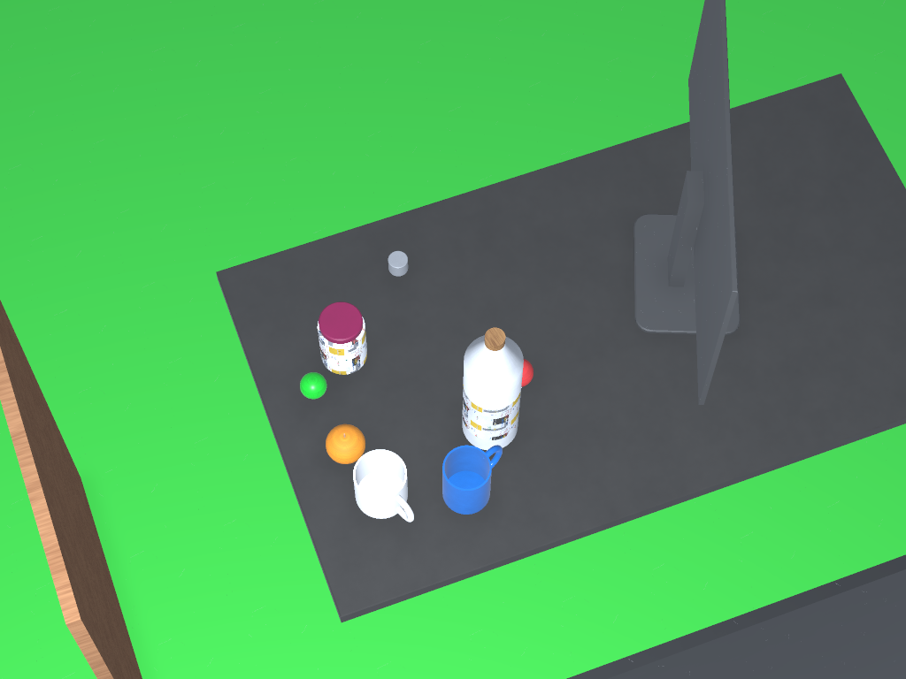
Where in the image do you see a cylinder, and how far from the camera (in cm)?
[397,263], 305.8 cm

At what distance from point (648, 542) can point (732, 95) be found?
3.394 ft

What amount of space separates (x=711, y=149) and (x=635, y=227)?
369 mm

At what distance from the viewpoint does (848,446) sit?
3635 mm

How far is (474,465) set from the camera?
289.8 centimetres

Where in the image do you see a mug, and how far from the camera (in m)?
(468, 477), 2.919 m

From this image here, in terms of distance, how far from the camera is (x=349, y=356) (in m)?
2.940

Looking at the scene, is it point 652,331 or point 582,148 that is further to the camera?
point 582,148

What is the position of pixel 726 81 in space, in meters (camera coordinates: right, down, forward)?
(0.388, -0.365, 2.658)

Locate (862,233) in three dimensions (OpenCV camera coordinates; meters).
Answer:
(0.681, -0.176, 3.123)

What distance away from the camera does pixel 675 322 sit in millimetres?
3036

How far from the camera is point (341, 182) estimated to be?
12.780ft

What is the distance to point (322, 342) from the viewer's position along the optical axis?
2923mm

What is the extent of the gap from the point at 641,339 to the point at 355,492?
535 millimetres

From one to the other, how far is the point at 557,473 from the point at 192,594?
2.959ft

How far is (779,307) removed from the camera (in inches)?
120.48

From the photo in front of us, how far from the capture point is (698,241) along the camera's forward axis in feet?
9.497

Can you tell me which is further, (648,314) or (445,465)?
(648,314)

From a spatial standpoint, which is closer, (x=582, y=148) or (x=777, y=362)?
(x=777, y=362)
